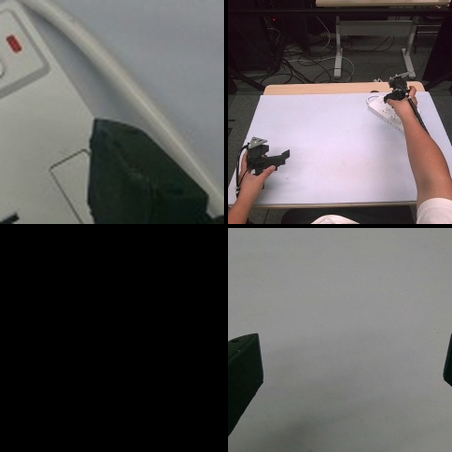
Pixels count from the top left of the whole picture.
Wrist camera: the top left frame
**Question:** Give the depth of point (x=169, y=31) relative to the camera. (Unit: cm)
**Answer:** 20.1 cm

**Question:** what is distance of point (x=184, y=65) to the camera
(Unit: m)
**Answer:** 0.197 m

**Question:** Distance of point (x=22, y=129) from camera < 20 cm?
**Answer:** Yep

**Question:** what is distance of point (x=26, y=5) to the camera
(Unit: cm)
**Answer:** 18.9 cm

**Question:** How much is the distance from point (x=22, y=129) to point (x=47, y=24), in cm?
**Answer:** 5.9 cm

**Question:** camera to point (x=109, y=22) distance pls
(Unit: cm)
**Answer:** 19.8 cm

